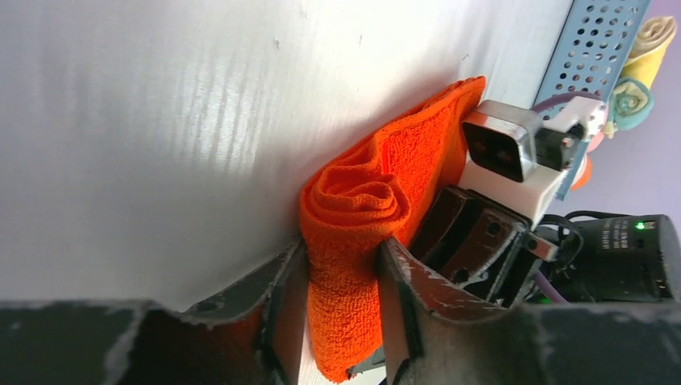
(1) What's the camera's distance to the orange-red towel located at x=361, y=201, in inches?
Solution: Roughly 5.2 inches
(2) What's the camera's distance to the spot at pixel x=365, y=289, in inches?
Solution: Roughly 5.6 inches
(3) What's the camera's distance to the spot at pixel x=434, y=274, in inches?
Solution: Roughly 3.8 inches
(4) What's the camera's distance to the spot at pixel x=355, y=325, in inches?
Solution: Roughly 6.0 inches
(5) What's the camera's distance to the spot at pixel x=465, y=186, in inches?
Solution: Roughly 8.9 inches
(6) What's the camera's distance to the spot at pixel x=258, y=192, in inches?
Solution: Roughly 4.7 inches
